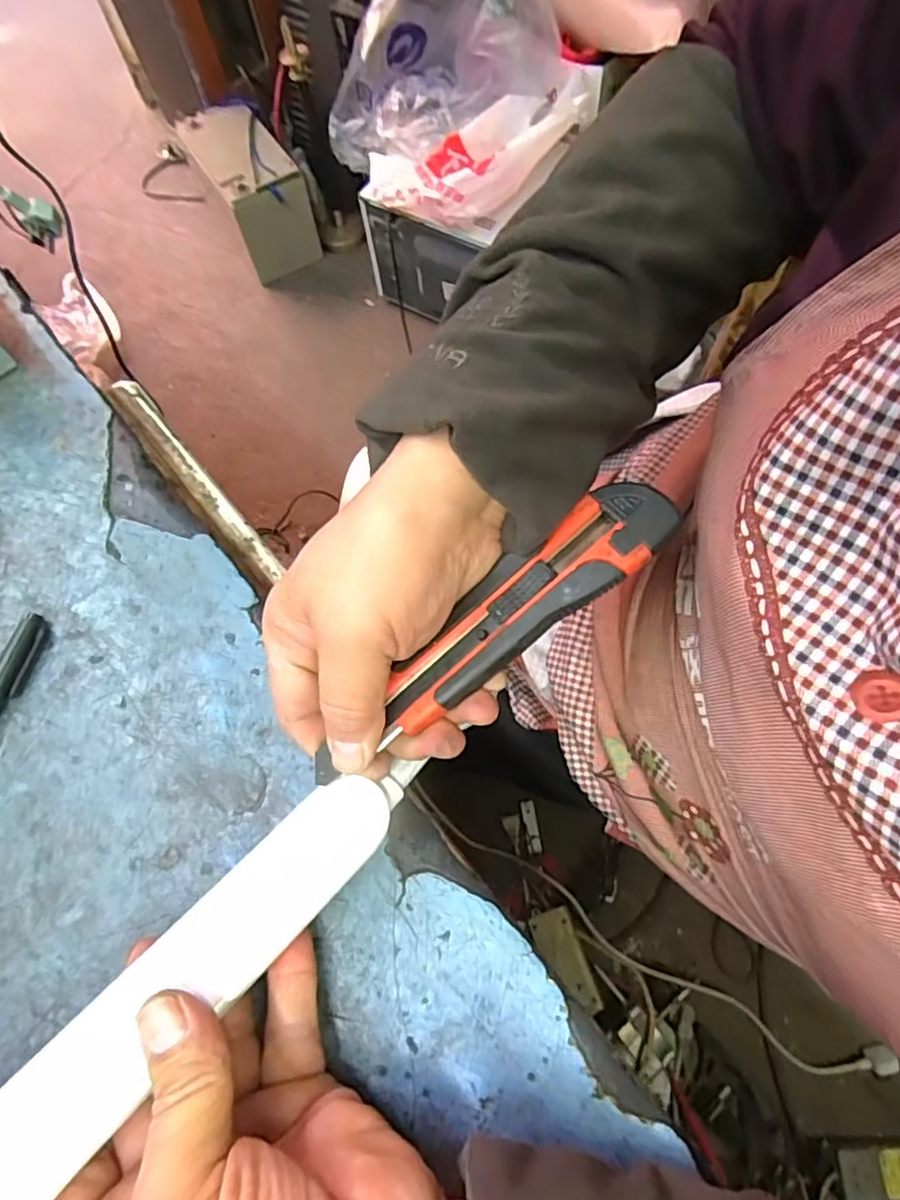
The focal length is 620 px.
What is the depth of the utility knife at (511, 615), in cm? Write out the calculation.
Edges: (385, 706), (665, 496)
Physical span across the line of sight ≈ 14.7 cm
Span in the image = √((665 − 385)² + (706 − 496)²) = 350 px
Distance = focal length × physical span ÷ span in the image = 620 × 14.7 ÷ 350 = 26.0 cm
